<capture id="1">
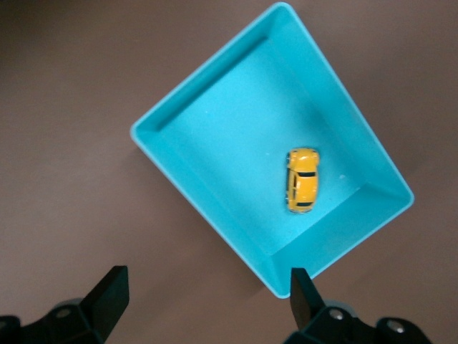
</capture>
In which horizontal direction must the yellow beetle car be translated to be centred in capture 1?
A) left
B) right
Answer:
A) left
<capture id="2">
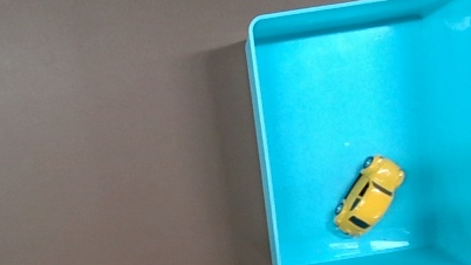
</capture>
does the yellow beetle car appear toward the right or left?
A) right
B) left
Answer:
A) right
